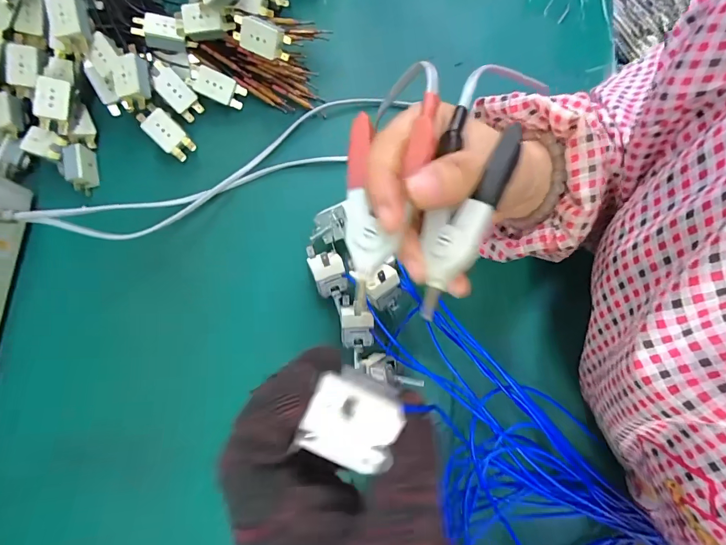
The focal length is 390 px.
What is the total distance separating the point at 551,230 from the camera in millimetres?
235

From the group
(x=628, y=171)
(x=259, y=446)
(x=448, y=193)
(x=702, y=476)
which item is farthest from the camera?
(x=628, y=171)

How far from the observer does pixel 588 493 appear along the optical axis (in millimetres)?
297

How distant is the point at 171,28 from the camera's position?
39.1 cm

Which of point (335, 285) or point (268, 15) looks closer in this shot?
point (335, 285)

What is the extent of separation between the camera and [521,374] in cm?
36.6

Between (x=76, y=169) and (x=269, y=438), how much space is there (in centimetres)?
38.8

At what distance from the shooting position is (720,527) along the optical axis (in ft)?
0.601

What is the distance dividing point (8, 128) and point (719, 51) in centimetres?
58.1

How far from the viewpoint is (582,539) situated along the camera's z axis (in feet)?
1.051

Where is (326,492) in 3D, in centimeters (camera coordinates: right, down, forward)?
(-1.4, 8.6, 15.1)

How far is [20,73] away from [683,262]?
0.562 metres

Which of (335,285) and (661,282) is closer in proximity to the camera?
(661,282)

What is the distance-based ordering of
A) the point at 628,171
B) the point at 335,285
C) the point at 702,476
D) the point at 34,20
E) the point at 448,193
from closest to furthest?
the point at 448,193 < the point at 702,476 < the point at 628,171 < the point at 335,285 < the point at 34,20

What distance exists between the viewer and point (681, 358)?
0.186 meters

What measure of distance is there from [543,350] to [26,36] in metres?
0.601

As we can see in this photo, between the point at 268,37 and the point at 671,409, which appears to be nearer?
the point at 671,409

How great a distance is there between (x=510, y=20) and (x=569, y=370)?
376mm

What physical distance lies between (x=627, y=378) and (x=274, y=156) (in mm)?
353

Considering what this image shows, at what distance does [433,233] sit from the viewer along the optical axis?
17.2cm

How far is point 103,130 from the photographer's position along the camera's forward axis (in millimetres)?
426

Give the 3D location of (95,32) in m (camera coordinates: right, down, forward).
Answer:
(-0.264, -0.235, 0.381)

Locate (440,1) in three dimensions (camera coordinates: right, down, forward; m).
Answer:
(0.088, -0.308, 0.441)
